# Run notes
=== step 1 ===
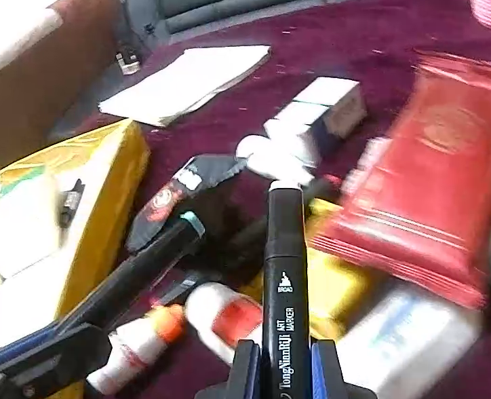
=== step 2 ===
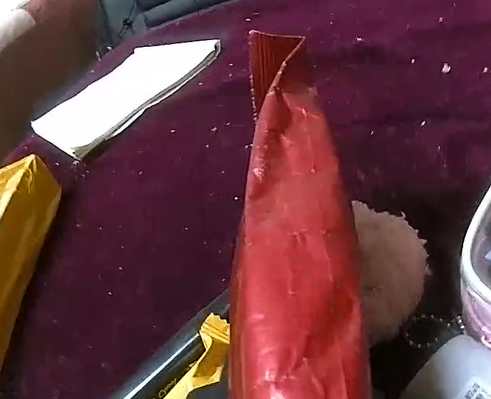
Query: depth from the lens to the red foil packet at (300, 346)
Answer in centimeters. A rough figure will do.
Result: Close to 6 cm.
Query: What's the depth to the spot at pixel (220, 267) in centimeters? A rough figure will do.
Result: I'd estimate 18 cm.
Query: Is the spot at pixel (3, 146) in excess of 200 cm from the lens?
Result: Nope.
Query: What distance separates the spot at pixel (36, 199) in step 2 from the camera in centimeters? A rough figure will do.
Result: Roughly 28 cm.
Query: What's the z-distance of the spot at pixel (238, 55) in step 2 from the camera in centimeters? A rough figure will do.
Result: Estimated at 36 cm.
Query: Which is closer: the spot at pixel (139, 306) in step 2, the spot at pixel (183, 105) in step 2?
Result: The spot at pixel (139, 306) in step 2 is nearer the lens.
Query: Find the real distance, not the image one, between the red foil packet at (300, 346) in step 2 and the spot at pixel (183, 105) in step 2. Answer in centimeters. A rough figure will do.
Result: About 29 cm, straight-line.
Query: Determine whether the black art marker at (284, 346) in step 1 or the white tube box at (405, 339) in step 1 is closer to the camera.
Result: The black art marker.
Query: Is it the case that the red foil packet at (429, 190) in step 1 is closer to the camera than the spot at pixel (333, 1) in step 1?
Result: Yep.
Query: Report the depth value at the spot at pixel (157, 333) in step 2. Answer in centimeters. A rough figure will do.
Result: 17 cm or so.
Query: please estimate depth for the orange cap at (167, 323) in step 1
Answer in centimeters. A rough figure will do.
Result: Depth: 23 cm.
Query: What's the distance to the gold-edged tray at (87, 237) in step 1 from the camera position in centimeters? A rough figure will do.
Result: Close to 28 cm.
